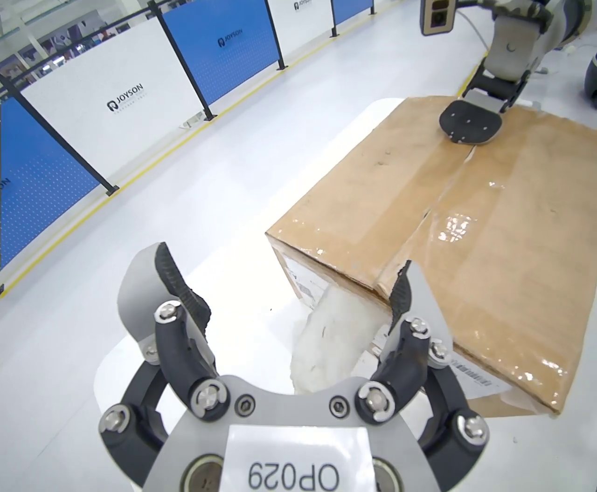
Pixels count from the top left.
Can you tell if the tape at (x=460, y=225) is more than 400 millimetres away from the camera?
nope

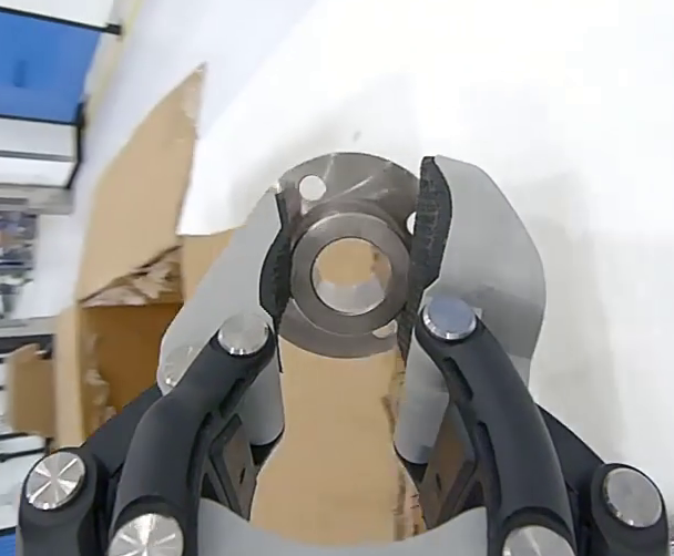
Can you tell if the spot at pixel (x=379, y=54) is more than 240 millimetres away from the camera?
yep

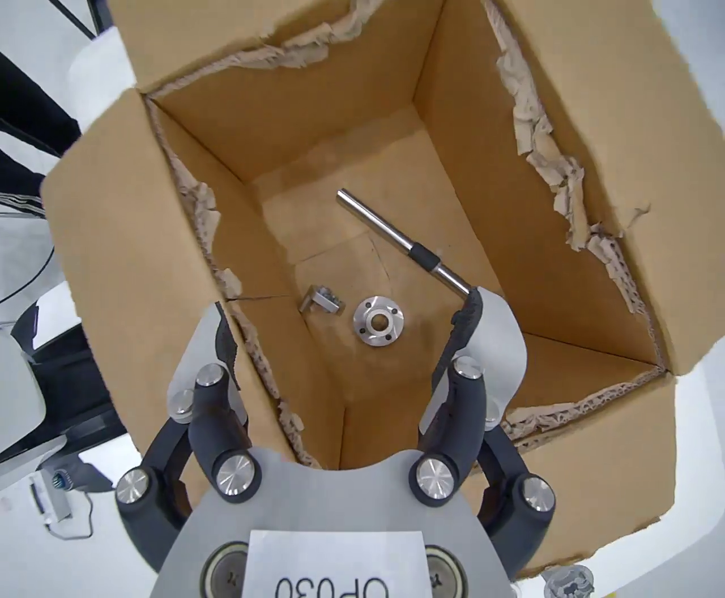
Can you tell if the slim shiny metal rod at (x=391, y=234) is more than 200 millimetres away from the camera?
yep

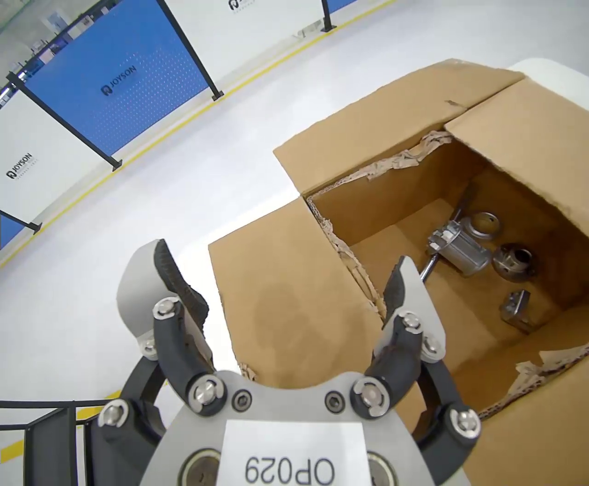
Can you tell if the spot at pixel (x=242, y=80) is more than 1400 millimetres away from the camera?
yep

